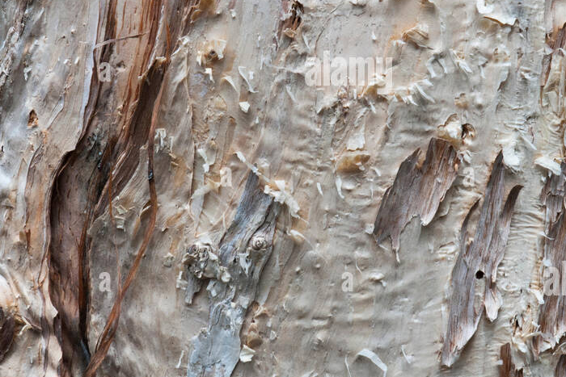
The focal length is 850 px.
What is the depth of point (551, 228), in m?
0.467
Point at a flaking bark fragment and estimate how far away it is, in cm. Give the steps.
Location: (478, 263)
Endpoints: (449, 366), (500, 151)
Size in pixels = sqrt((500 - 449)^2 + (366 - 151)^2) = 221 px
Actual size: about 12.0 cm
Distance = focal length * actual size / size in pixels = 850 * 12.0 / 221 = 46.2 cm
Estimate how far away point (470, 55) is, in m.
0.467
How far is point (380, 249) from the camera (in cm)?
46.3
